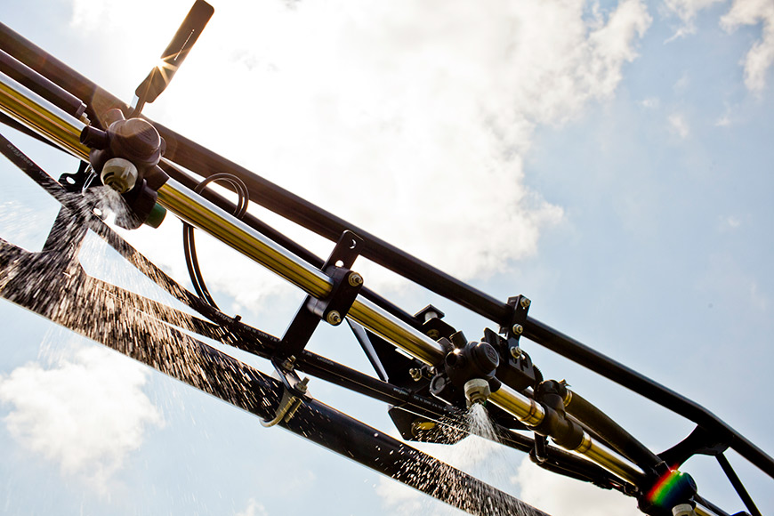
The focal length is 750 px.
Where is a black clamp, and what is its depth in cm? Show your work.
Position in the image: (328, 303)
Edges: (286, 367), (362, 241)
Size in pixels = sqrt((362 - 286)^2 + (367 - 241)^2) = 147 px
Physical size ≈ 20.0 cm
Distance = focal length * physical size / size in pixels = 750 * 20.0 / 147 = 102.0 cm
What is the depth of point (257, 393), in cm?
101.1
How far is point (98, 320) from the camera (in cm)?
88.4
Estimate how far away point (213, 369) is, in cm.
97.6
